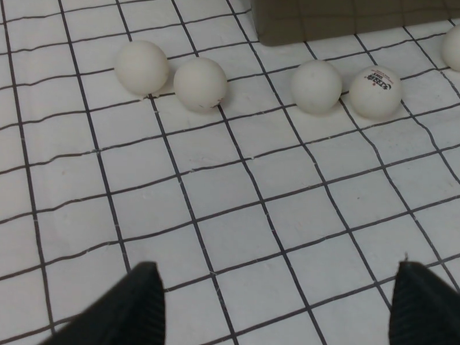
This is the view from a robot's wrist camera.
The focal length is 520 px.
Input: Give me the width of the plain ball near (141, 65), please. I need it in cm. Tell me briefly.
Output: 4.1 cm or so.
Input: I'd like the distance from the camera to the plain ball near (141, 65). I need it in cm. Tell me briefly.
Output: Estimated at 39.3 cm.
